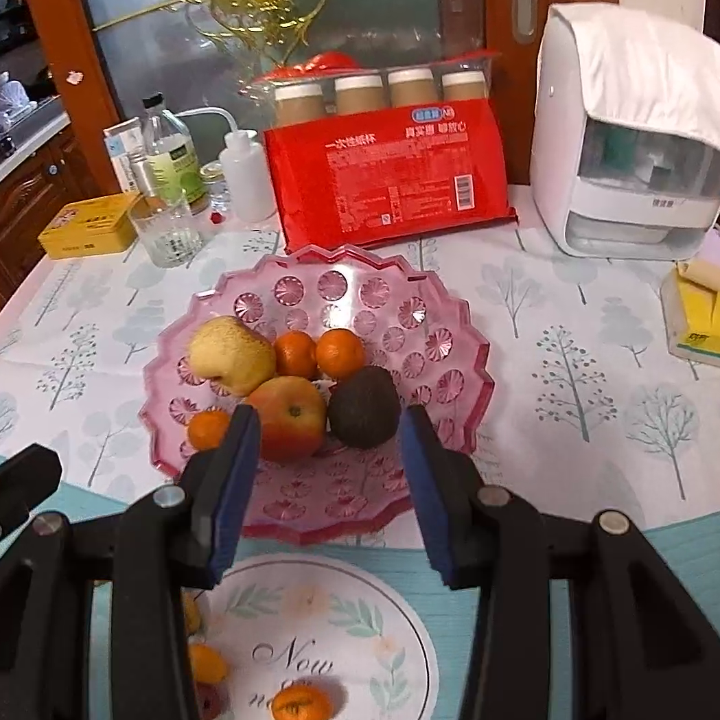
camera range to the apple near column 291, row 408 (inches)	12.1
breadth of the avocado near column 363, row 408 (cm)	5.6
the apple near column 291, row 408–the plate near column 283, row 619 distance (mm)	165
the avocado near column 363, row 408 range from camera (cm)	30.3
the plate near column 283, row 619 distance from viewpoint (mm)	244
